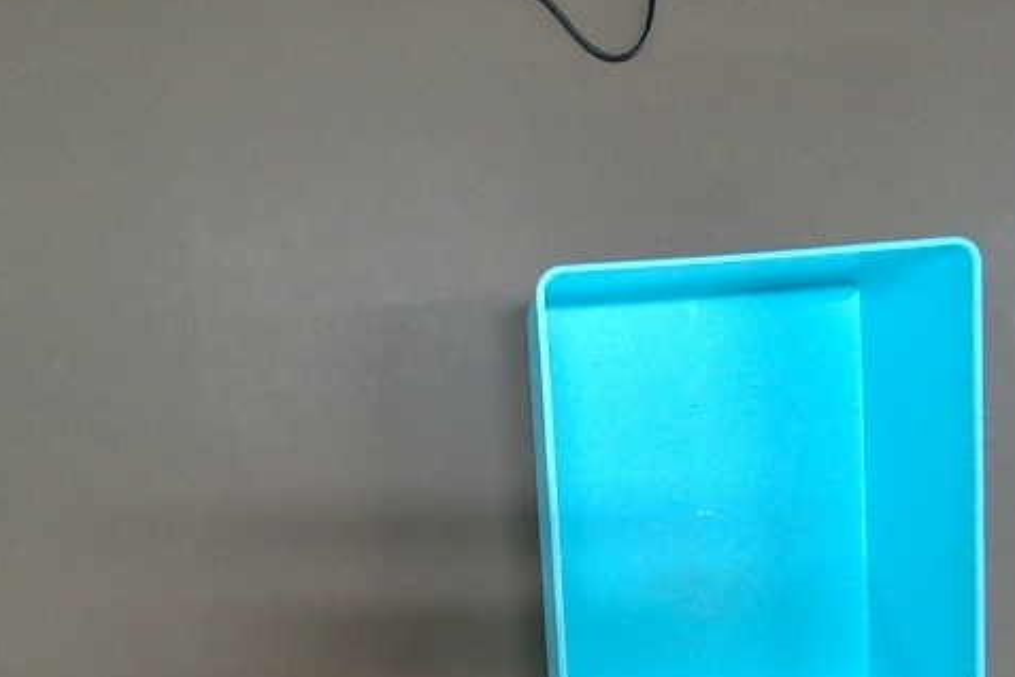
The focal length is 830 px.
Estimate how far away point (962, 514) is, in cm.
46.3
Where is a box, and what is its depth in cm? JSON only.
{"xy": [756, 422], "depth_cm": 54.5}
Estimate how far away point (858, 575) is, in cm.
55.4
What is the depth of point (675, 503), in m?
0.550
